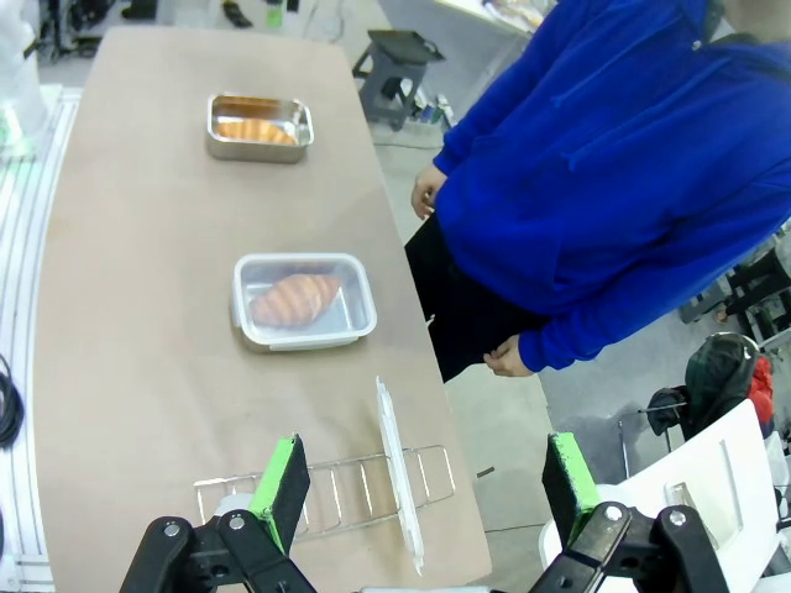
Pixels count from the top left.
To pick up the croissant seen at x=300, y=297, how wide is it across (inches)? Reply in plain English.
The croissant seen at x=300, y=297 has a width of 2.9 in.
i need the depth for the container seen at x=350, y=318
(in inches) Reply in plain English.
The container seen at x=350, y=318 sits 26.2 in from the camera.
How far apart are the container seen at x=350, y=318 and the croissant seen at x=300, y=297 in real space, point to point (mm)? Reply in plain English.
Straight-line distance, the container seen at x=350, y=318 to the croissant seen at x=300, y=297: 88 mm.
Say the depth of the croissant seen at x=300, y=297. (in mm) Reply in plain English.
From where the picture was taken, the croissant seen at x=300, y=297 is about 613 mm away.
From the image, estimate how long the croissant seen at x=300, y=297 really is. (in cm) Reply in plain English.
The real-world length of the croissant seen at x=300, y=297 comes to approximately 11.3 cm.
